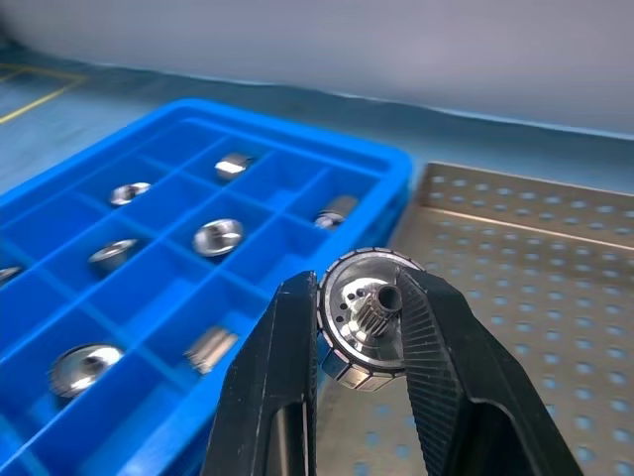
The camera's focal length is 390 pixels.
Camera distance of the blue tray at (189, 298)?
The depth is 21.9 centimetres.
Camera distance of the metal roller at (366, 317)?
The depth is 9.7 centimetres.
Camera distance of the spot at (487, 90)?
The depth is 37.6 centimetres.
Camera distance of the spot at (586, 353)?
The depth is 22.1 centimetres.
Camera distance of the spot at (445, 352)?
The depth is 6.7 centimetres.
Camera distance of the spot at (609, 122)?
The depth is 34.9 centimetres.
